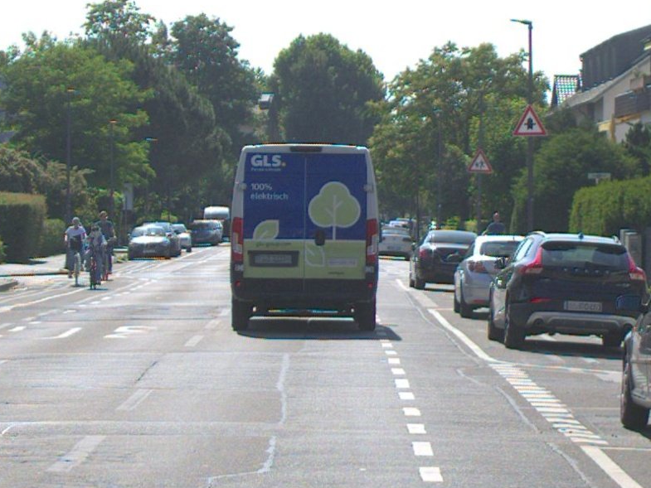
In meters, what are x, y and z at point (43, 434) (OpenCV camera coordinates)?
(-1.98, 1.33, 19.92)

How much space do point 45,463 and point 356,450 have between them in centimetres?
242

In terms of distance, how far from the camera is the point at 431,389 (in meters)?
25.7

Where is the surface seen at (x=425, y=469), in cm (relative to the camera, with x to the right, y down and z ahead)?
(60, 136, 1728)

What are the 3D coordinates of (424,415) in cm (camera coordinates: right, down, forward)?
(77, 134, 2230)

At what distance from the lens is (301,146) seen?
38.4m

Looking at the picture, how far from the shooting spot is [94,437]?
19.4 metres

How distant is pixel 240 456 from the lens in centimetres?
1780

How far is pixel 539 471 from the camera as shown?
17.3 m

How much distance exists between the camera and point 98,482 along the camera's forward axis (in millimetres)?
16184

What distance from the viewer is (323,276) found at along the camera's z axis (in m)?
38.3

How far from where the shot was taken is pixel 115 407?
22.6 m

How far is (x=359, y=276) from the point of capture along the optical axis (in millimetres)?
38263
